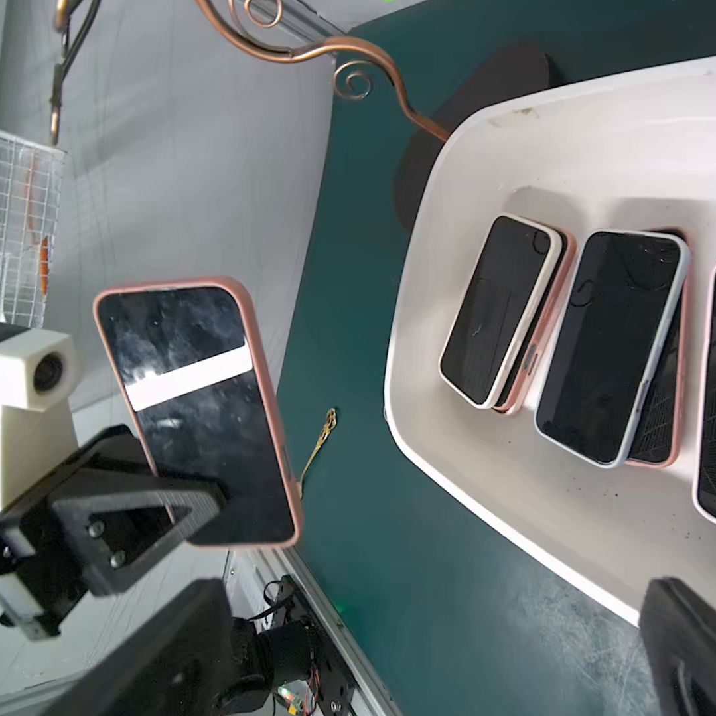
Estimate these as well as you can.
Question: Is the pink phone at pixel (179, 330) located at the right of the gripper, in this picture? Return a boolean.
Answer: False

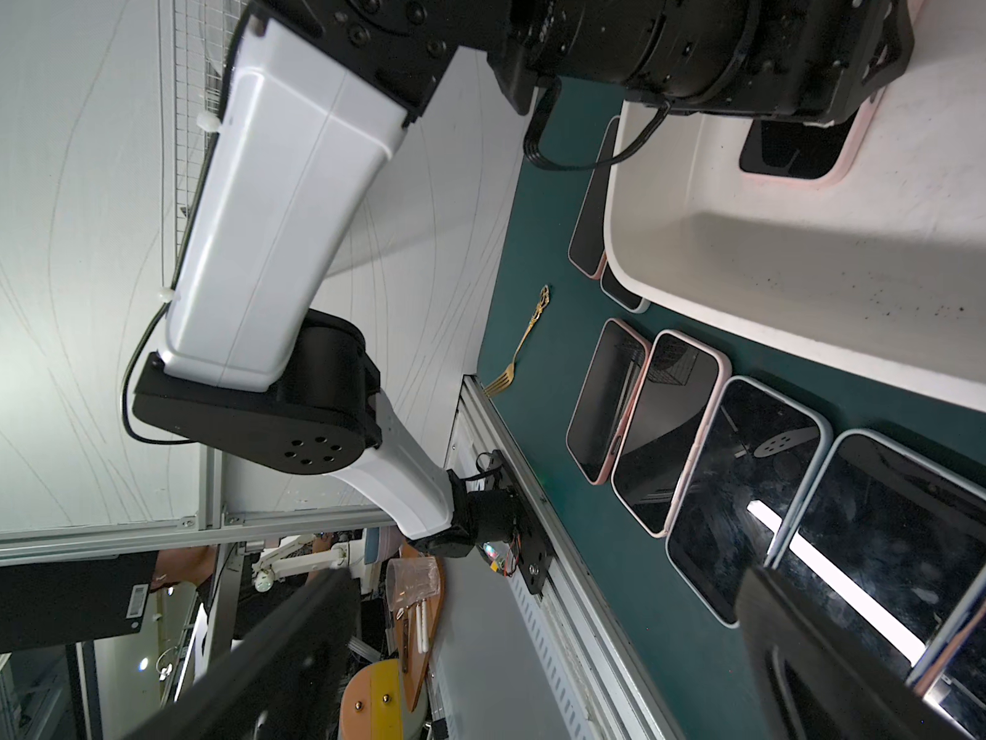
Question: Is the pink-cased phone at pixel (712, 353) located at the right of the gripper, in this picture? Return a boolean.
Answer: True

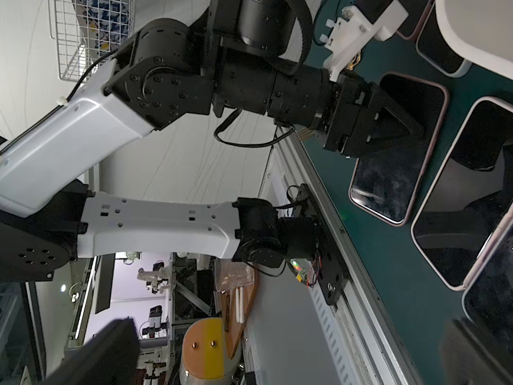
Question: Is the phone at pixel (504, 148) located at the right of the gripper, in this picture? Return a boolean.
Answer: True

